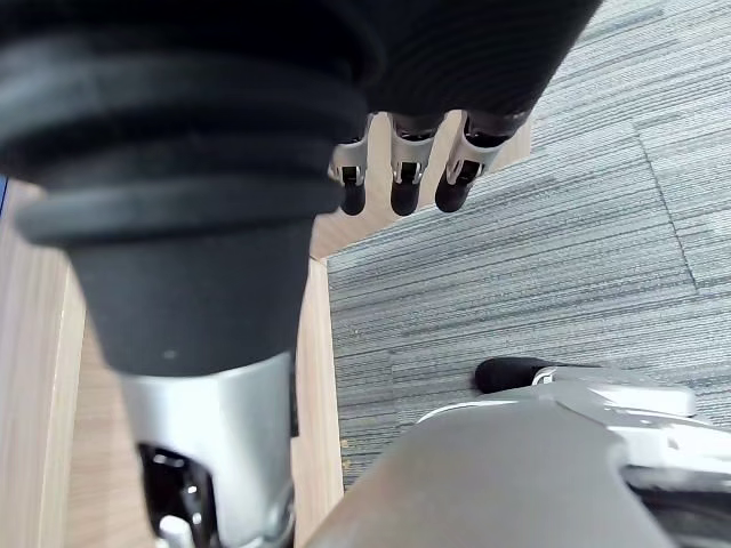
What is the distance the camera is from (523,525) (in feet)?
0.233

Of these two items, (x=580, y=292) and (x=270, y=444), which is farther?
(x=580, y=292)

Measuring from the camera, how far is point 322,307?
2.342ft

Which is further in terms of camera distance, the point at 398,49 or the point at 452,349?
the point at 452,349

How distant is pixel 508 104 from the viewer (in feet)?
0.283

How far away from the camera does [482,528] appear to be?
0.072 meters

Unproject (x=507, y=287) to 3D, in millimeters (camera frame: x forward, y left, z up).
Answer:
(612, -272, 0)

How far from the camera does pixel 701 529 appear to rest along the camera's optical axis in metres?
0.101

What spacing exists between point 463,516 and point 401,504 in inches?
0.55

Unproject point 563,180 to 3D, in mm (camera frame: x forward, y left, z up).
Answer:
(628, -382, 195)

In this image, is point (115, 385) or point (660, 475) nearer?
point (660, 475)

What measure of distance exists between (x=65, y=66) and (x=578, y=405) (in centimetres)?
25.8

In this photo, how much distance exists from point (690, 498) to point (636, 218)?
1.987 feet

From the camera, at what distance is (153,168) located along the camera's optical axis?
1.93 inches

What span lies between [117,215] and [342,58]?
0.147ft

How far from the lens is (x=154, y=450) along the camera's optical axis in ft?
0.198

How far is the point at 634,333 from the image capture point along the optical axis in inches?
20.58

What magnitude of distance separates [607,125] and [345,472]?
79.9cm

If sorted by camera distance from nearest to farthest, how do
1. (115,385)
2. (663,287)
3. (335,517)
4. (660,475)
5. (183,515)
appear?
(183,515)
(335,517)
(660,475)
(115,385)
(663,287)

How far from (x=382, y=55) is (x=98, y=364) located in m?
0.345

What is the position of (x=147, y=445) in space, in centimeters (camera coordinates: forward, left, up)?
(6.1, 3.7, -2.8)

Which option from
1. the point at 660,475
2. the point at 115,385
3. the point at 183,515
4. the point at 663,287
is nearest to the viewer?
the point at 183,515

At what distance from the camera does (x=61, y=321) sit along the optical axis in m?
0.270
